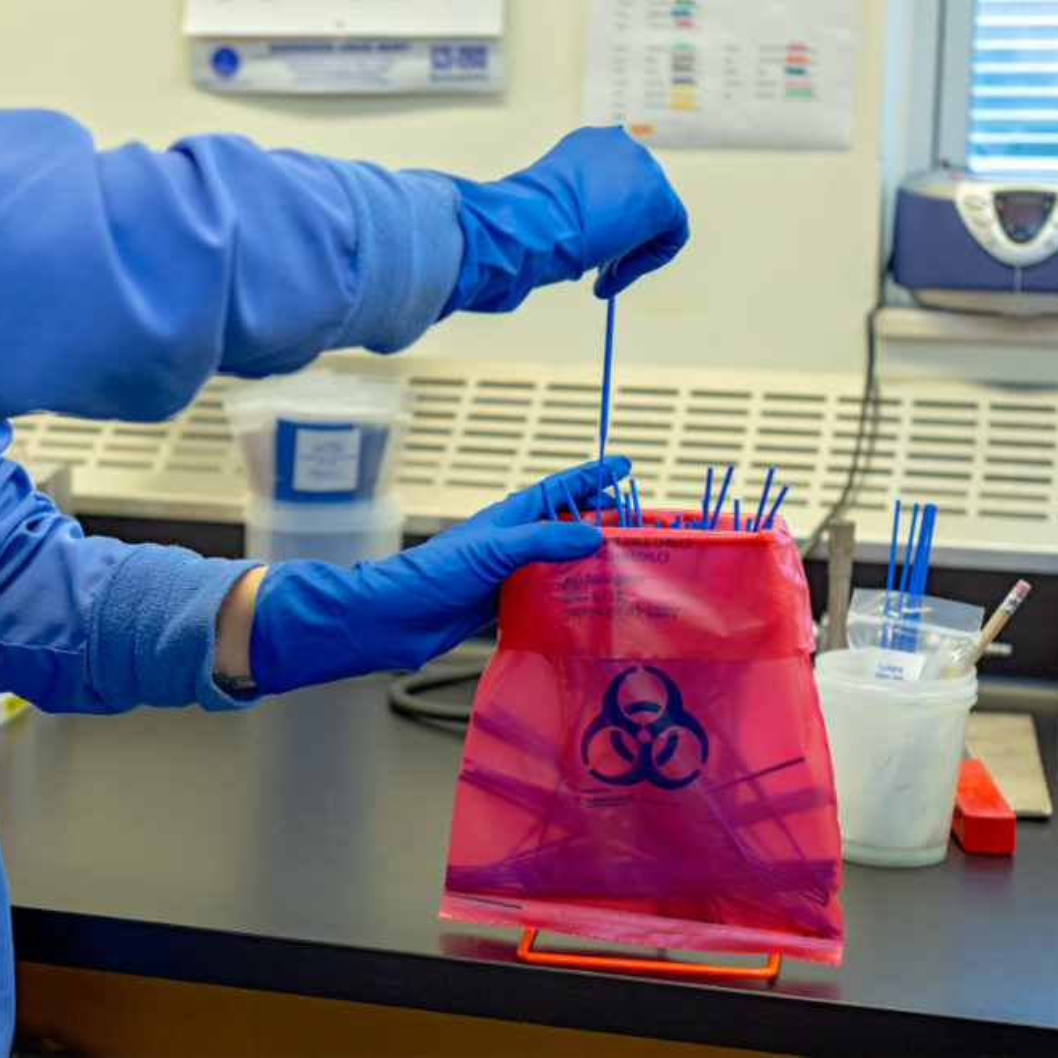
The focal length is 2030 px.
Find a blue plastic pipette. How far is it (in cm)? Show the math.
Position in the image: (605, 401)
Edge pixels: (597, 524), (611, 298)
Span in the image = sqrt((611 - 597)^2 + (524 - 298)^2) = 226 px
Real span: about 11.7 cm
Depth = focal length * real span / span in the image = 2030 * 11.7 / 226 = 105.1 cm
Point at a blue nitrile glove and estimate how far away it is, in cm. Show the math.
Position in the image: (417, 587)
Edge pixels: (254, 664), (629, 472)
Span in the image = sqrt((629 - 254)^2 + (664 - 472)^2) = 421 px
Real span: about 21.6 cm
Depth = focal length * real span / span in the image = 2030 * 21.6 / 421 = 104.2 cm
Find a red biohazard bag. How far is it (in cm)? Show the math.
Position in the image: (653, 752)
Edge pixels: (643, 941), (666, 515)
Span in the image = sqrt((666 - 643)^2 + (941 - 515)^2) = 427 px
Real span: about 21.6 cm
Depth = focal length * real span / span in the image = 2030 * 21.6 / 427 = 102.7 cm
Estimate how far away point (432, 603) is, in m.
1.032
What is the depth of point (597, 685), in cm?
102.6
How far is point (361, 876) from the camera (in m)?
1.141
